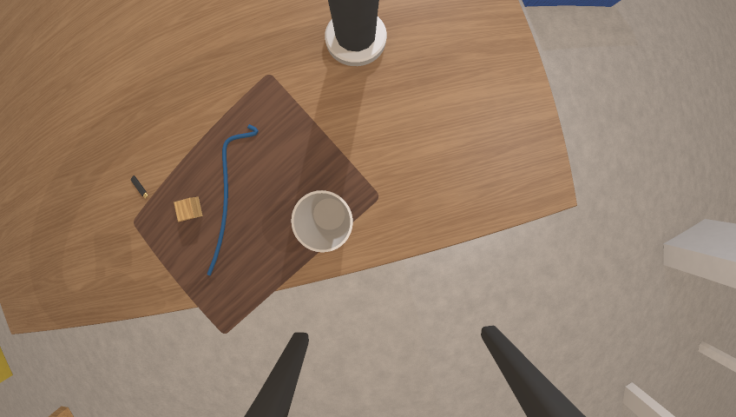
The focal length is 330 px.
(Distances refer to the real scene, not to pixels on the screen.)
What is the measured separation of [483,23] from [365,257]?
1.353ft

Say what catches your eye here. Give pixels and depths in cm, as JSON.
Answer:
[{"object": "plug", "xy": [139, 187], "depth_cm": 45.7}, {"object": "cube", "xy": [187, 208], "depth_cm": 43.6}, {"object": "cup", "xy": [322, 221], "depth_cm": 46.8}]

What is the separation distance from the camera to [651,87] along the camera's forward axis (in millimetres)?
1186

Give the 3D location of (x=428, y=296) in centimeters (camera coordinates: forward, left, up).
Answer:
(125.3, -23.8, -34.7)

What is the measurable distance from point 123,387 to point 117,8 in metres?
1.84

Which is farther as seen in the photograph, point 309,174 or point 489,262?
point 489,262

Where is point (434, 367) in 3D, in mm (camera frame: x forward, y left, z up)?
(1283, -285, -683)

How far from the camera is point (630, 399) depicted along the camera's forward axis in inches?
49.86

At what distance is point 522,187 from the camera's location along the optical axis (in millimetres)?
472

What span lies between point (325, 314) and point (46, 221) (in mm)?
1022

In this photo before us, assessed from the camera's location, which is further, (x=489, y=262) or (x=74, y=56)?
(x=489, y=262)

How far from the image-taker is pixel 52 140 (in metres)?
0.45

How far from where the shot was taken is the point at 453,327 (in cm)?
126.7

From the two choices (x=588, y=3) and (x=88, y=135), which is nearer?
(x=88, y=135)

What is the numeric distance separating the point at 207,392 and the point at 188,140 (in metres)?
1.38

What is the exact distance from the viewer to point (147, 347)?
1263mm

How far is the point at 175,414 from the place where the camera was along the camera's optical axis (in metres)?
1.30

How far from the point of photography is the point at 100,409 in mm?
1305
